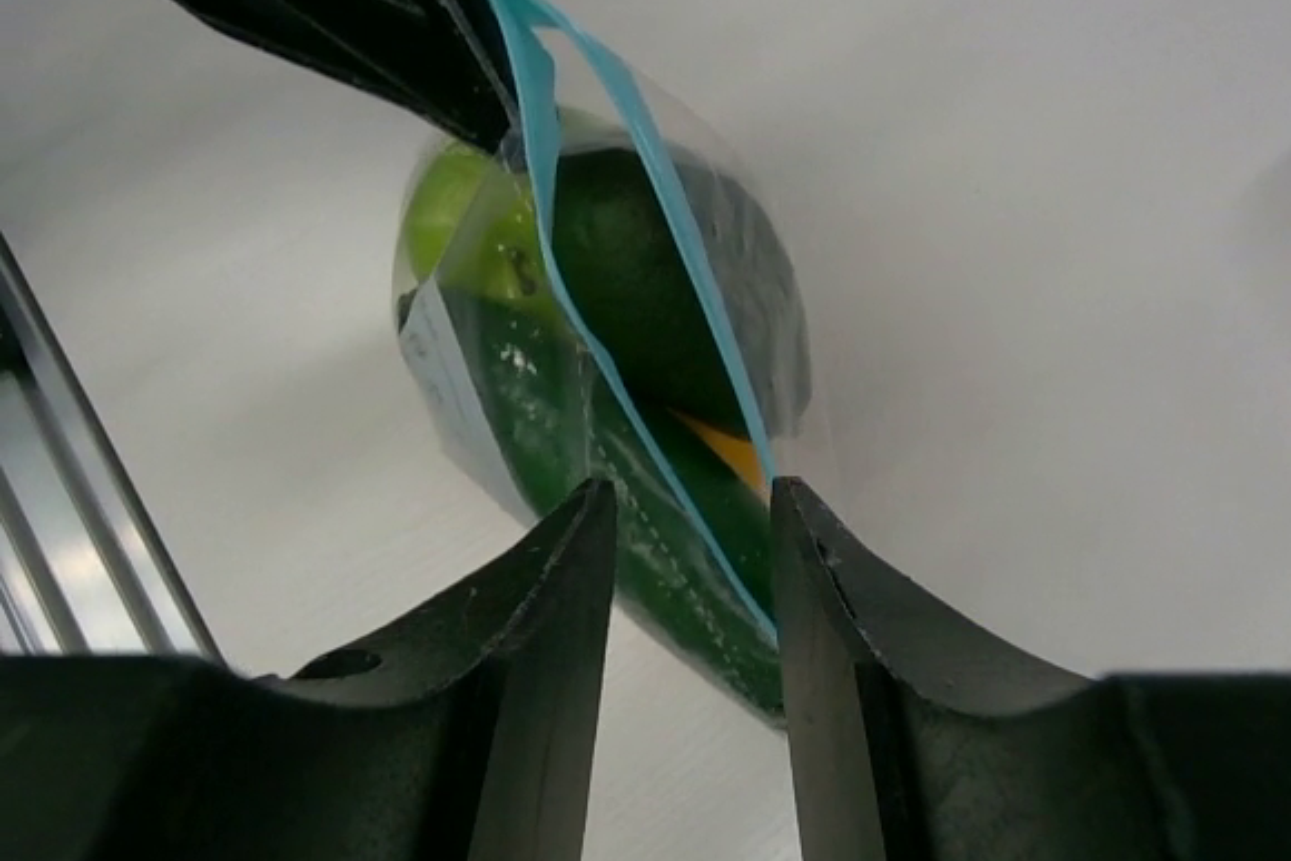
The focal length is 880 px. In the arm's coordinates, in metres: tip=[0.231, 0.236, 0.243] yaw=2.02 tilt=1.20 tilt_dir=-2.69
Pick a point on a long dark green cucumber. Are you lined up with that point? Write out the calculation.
Long dark green cucumber: pixel (562, 426)
Where the gripper would land, going straight down: (695, 538)
Gap right in the picture ≈ -0.033 m
Gap up in the picture ≈ 0.027 m
Picture right, in the arm's axes = (cos(yaw), sin(yaw)) = (cos(2.02), sin(2.02)) = (-0.434, 0.901)
Picture up, in the arm's axes = (-sin(yaw), cos(yaw)) = (-0.901, -0.434)
Move = gap right × picture right + gap up × picture up = -0.033 × (-0.434, 0.901) + 0.027 × (-0.901, -0.434) = (-0.010, -0.041) m
New position = tip + move = (0.231, 0.236) + (-0.010, -0.041) = (0.221, 0.195) m
Distance to move = √((-0.010)² + (-0.041)²) = 0.042 m
Lined up (within 0.02 m)? 0.042 ≥ 0.02, so no
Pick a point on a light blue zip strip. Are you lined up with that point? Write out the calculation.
Light blue zip strip: pixel (521, 12)
Where the gripper would land, going straight down: (695, 538)
Gap right in the picture ≈ -0.035 m
Gap up in the picture ≈ 0.096 m
Picture right, in the arm's axes = (cos(yaw), sin(yaw)) = (cos(2.02), sin(2.02)) = (-0.434, 0.901)
Picture up, in the arm's axes = (-sin(yaw), cos(yaw)) = (-0.901, -0.434)
Move = gap right × picture right + gap up × picture up = -0.035 × (-0.434, 0.901) + 0.096 × (-0.901, -0.434) = (-0.071, -0.073) m
New position = tip + move = (0.231, 0.236) + (-0.071, -0.073) = (0.160, 0.163) m
Distance to move = √((-0.071)² + (-0.073)²) = 0.102 m
Lined up (within 0.02 m)? 0.102 ≥ 0.02, so no
